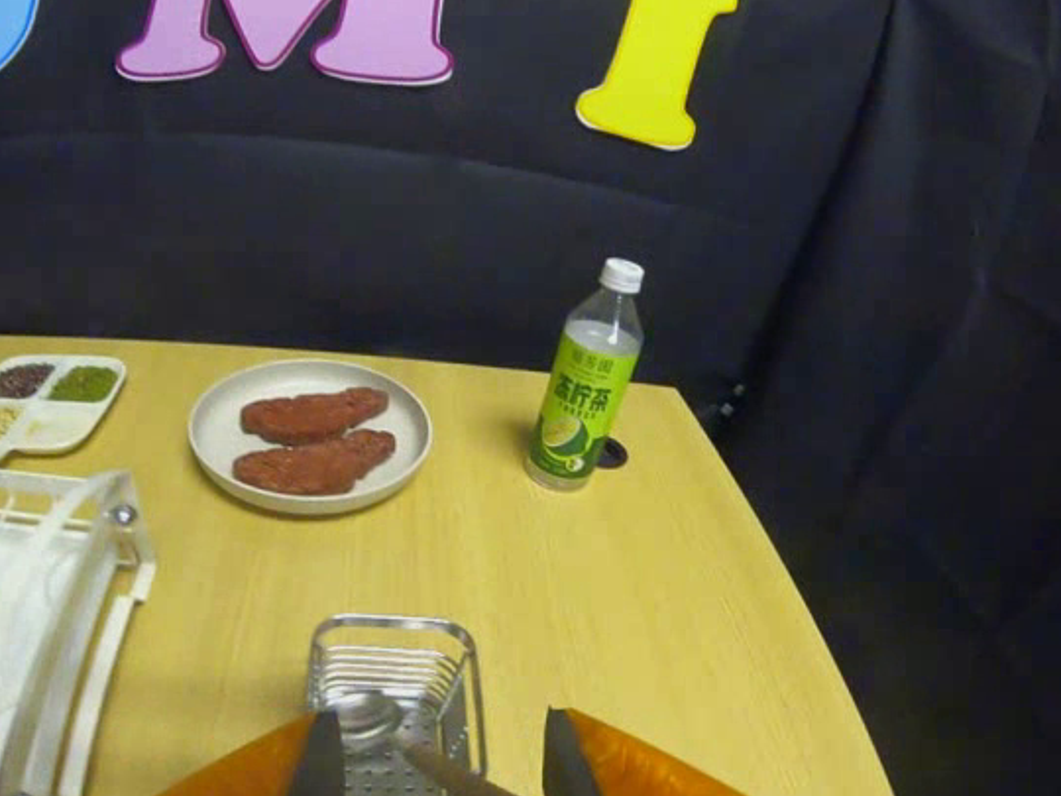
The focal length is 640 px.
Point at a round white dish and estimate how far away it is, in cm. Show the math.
Position in the image: (311, 437)
Edges: (189, 437), (431, 437)
Apparent size = 431 - 189 = 242 px
True size ~ 20.0 cm
Distance = focal length * true size / apparent size = 640 * 20.0 / 242 = 52.9 cm
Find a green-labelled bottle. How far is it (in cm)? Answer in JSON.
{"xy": [588, 378], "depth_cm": 46.0}
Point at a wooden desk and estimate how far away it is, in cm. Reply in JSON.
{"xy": [631, 598], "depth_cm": 43.8}
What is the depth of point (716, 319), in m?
0.822
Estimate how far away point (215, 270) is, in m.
0.651
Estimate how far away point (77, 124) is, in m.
0.499
